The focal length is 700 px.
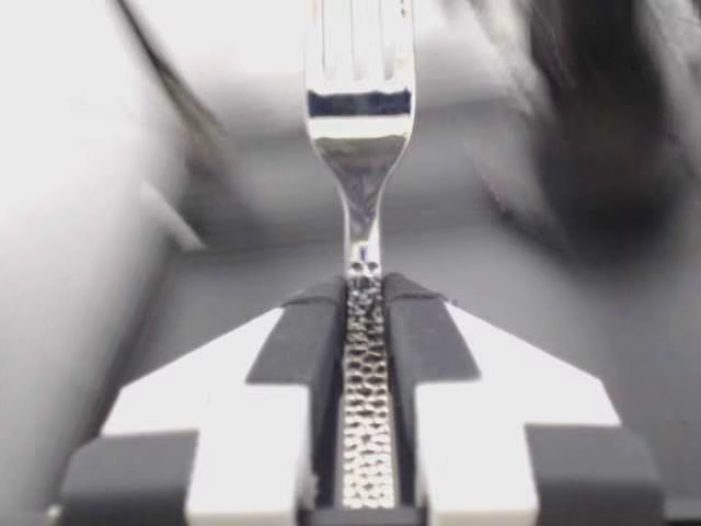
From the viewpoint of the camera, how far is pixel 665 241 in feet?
1.776

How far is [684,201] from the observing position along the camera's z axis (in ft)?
1.823

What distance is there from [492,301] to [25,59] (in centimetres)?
42.2

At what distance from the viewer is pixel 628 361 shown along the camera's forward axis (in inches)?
19.30

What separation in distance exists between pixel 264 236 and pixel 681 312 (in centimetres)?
38.1

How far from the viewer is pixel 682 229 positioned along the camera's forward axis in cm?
54.5

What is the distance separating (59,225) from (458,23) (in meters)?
0.504

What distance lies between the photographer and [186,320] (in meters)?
0.642

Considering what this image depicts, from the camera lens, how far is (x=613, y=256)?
1.790 feet

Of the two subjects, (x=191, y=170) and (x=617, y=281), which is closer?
(x=617, y=281)

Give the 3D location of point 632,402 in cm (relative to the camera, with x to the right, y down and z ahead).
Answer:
(17.5, 9.7, 46.9)

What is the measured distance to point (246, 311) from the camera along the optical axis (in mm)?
630

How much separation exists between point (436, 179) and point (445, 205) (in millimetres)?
40

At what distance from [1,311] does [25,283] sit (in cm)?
3.3

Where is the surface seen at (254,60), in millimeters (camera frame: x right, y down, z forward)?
(-138, -233, 821)

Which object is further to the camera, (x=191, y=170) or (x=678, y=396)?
(x=191, y=170)

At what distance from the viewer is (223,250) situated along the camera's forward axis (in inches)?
27.00

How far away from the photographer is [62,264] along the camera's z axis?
22.72 inches

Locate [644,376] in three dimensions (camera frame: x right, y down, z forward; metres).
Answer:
(0.186, 0.080, 0.479)

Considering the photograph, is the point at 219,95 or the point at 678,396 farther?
the point at 219,95

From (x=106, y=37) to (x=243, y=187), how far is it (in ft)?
0.650
